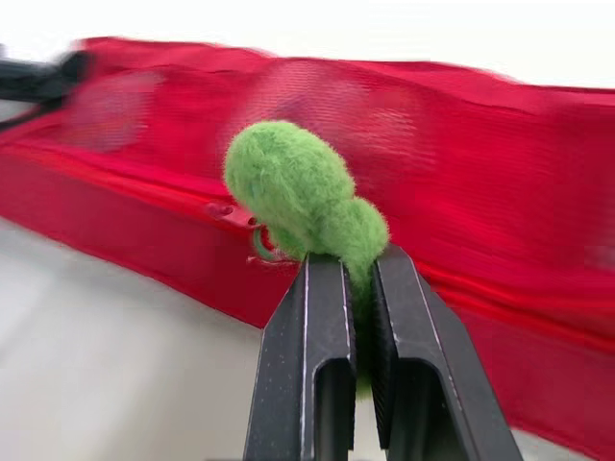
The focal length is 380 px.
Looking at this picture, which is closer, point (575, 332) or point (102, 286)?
point (575, 332)

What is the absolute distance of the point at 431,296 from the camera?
6.9 centimetres

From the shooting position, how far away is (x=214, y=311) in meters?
0.154

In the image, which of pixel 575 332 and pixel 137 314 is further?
pixel 137 314

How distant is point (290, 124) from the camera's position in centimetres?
9.0

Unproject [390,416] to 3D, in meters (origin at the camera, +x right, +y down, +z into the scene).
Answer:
(0.014, 0.032, 0.064)

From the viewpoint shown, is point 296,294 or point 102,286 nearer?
point 296,294

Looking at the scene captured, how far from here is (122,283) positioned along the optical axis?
171 mm

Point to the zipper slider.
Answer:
(223,210)

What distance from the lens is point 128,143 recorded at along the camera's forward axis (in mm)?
206

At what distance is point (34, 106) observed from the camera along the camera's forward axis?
0.855 ft

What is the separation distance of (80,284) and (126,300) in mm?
28

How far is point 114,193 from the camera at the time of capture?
0.176 metres

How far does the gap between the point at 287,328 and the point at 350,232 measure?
25mm

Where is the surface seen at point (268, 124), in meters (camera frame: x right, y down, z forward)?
(-0.010, -0.025, 0.088)

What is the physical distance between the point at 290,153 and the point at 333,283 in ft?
0.100

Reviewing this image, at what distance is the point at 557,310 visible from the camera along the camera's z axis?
0.369ft

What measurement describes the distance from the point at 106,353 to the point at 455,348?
147 millimetres
